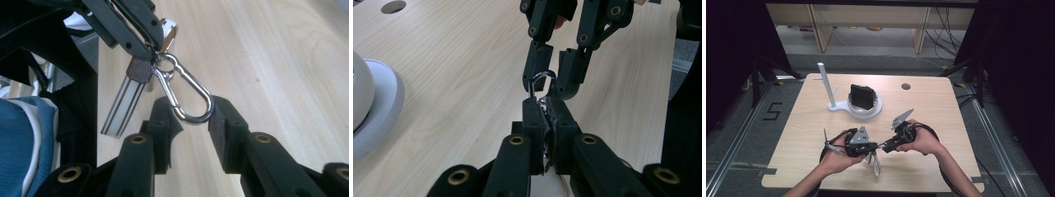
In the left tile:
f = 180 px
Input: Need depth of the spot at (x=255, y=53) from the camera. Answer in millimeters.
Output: ~190 millimeters
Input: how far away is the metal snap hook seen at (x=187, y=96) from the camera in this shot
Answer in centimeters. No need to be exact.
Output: ~19 centimeters
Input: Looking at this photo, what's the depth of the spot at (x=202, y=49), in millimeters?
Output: ~212 millimeters
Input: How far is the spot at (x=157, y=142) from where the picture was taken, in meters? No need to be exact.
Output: ~0.07 meters
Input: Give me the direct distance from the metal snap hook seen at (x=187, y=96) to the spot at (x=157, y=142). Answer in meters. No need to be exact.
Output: ~0.12 meters
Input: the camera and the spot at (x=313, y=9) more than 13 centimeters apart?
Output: yes
